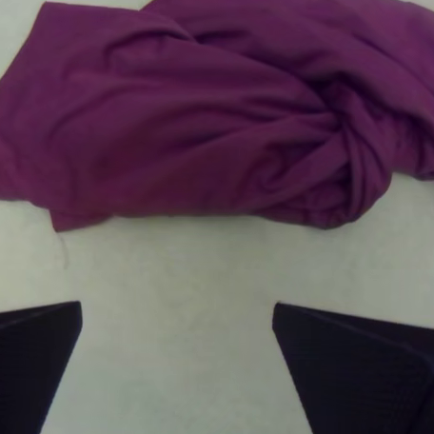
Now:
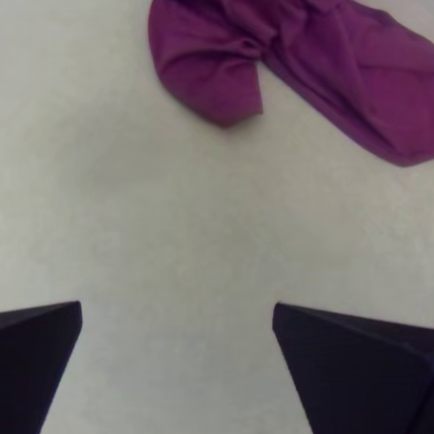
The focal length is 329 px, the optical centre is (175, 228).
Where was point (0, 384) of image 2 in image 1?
on the gripper
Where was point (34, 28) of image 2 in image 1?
out of view
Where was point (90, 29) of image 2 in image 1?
out of view
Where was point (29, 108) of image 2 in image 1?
out of view
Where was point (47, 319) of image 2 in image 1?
on the gripper
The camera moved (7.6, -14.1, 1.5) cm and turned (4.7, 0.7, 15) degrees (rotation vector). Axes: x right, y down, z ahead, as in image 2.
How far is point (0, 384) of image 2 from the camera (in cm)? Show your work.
Match in image 1: it moves with the camera, so can't triangulate
Depth ~ 5.9 cm
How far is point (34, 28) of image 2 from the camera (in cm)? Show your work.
Match in image 1: out of view, so can't triangulate
Depth ~ 25.5 cm
